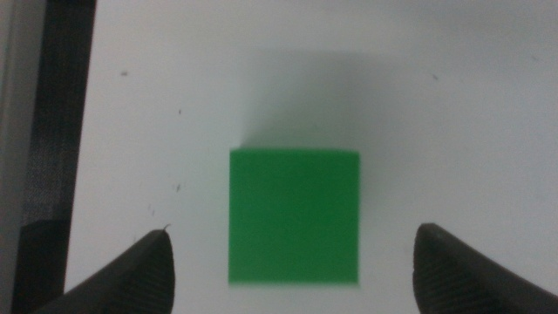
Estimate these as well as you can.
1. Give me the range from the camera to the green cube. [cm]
15.0 cm
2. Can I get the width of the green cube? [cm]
5.1 cm
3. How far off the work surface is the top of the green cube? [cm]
5.0 cm
